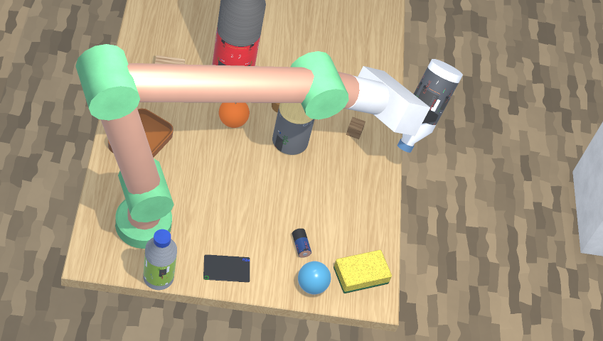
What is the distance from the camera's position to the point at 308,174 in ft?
7.155

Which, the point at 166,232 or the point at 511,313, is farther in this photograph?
the point at 511,313

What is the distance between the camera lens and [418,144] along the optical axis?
3.206m

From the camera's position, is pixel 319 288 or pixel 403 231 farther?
pixel 403 231

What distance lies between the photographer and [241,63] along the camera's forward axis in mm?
2188

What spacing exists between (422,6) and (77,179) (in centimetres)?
129.6

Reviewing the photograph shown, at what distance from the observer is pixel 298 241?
2056mm

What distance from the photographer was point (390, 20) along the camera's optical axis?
247.1 cm

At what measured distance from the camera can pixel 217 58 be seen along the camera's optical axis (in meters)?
2.200

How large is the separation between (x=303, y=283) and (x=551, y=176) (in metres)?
1.442

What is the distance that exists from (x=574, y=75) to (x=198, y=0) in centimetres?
152.5

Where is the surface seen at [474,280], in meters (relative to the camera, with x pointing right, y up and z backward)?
(0.470, -0.298, -2.955)

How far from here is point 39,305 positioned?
8.895ft

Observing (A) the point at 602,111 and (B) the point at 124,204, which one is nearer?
(B) the point at 124,204

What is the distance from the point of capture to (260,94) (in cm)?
178.8

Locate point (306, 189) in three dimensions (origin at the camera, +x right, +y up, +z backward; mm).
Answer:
(9, -37, -2158)

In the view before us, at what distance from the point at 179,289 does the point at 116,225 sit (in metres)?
0.170
